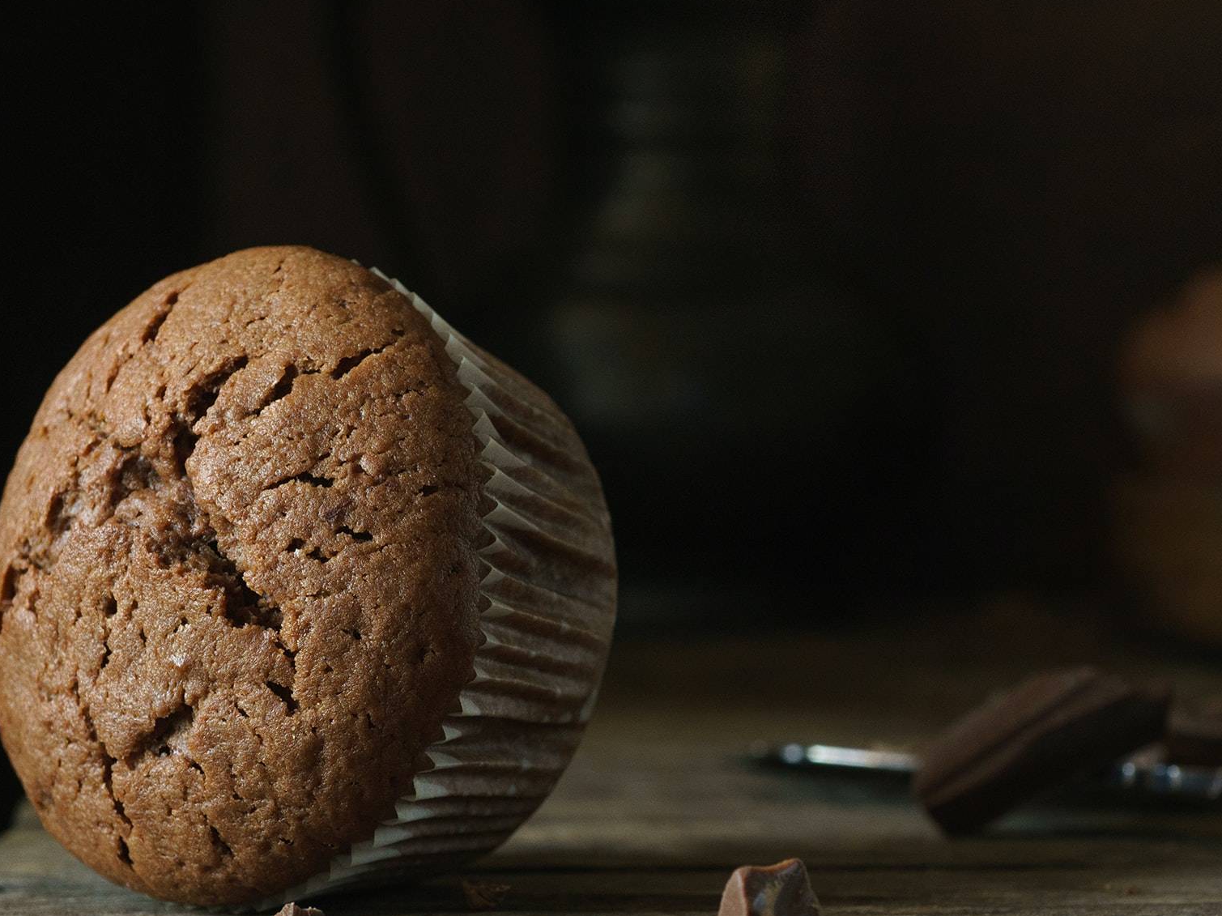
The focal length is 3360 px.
From the lens, the broken chocolate piece at 1033,745 is about 17.1 in away.
Relative to the camera, the white paper cupcake liner at 516,641 sits at a depth of 15.1 in.
The camera sees the chocolate muffin at 290,590 at a depth of 14.7 in.
Of point 444,10 and point 366,445, the camera is closer to point 366,445.
The photo places point 1072,312 at a depth of 29.9 in.
Point 669,314 has a depth from the camera of 25.4 in.
